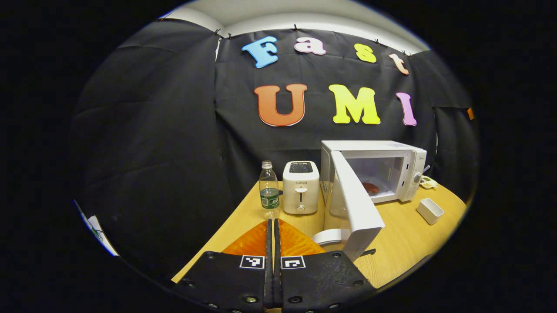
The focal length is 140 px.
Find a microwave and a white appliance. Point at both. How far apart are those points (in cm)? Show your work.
Microwave: at (372, 168), depth ≈ 52.9 cm
White appliance: at (300, 174), depth ≈ 42.7 cm
Difference across the image ≈ 36.1 cm
Depth difference = 52.9 − 42.7 = 10.2 cm
Total distance = √(difference across the image² + depth difference²) = √(36.1² + 10.2²) = 37.5 cm
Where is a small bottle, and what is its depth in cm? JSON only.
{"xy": [267, 177], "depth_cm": 38.3}
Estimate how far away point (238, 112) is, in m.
0.730
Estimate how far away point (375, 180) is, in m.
0.503
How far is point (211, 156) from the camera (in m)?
0.690
